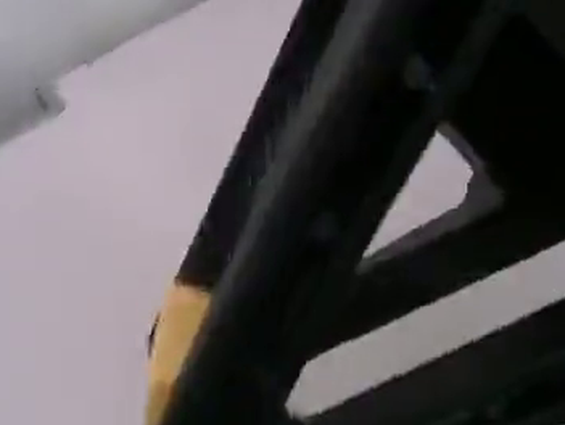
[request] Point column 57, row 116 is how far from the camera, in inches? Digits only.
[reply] 15.0
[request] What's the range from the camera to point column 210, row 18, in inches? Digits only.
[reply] 17.1
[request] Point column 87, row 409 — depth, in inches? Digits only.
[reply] 9.7
